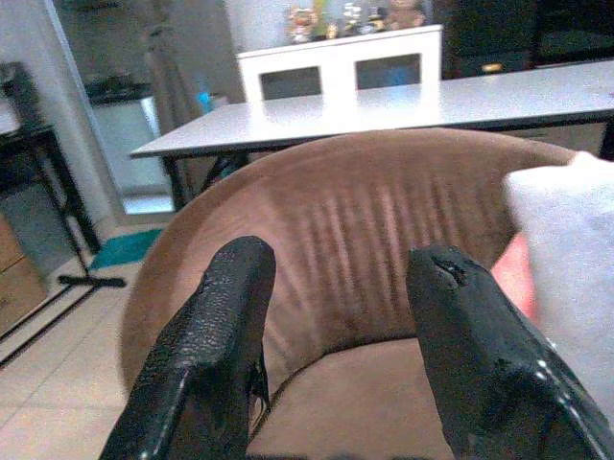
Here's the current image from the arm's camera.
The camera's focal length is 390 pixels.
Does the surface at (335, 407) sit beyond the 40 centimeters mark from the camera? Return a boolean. true
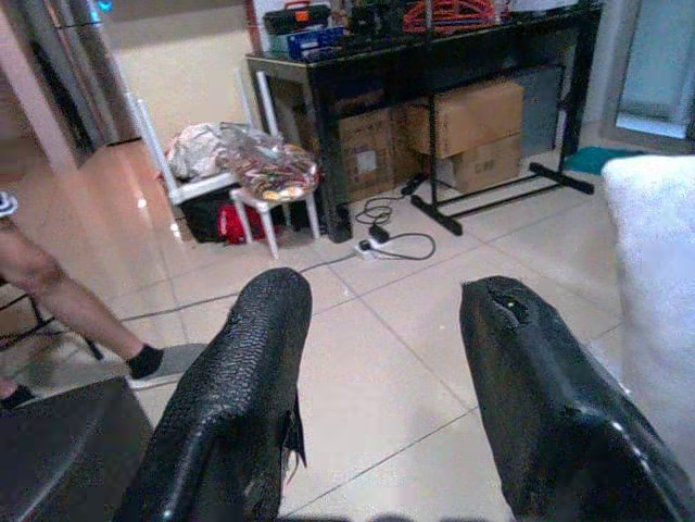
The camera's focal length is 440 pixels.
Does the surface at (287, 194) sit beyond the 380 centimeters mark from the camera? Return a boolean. false
